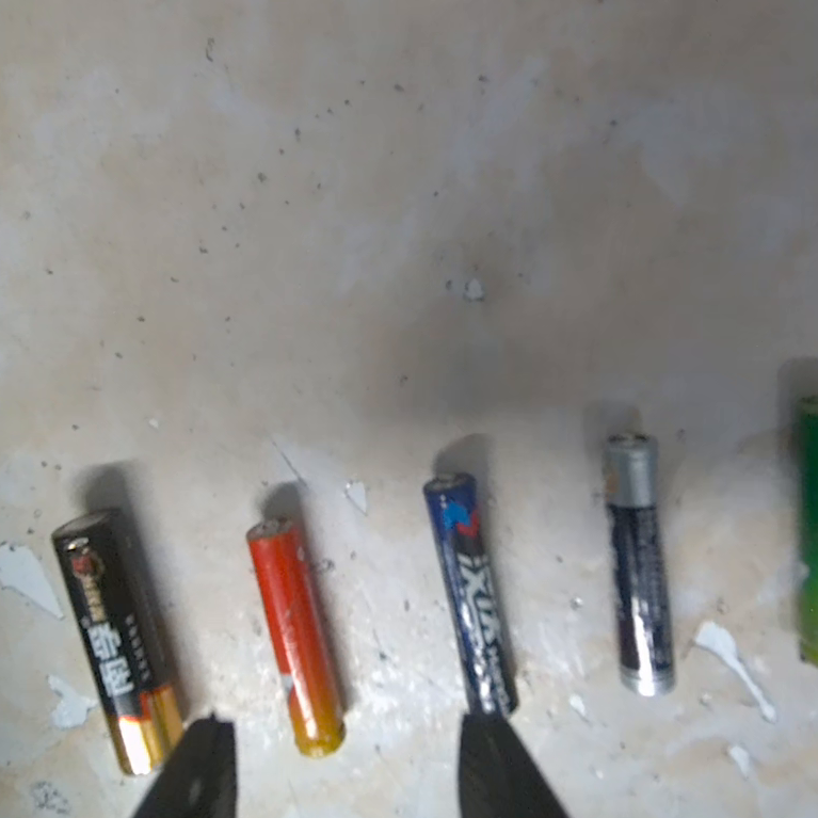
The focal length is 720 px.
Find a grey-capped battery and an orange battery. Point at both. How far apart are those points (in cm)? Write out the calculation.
Grey-capped battery: at (630, 451), depth ≈ 12.3 cm
Orange battery: at (275, 535), depth ≈ 13.6 cm
Difference in the image plane ≈ 6.3 cm
Depth difference = 13.6 − 12.3 = 1.3 cm
Straight-line distance = √(difference in the image plane² + depth difference²) = √(6.3² + 1.3²) = 6.4 cm
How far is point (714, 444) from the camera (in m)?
0.128
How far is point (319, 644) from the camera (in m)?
0.140
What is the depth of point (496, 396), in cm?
13.4
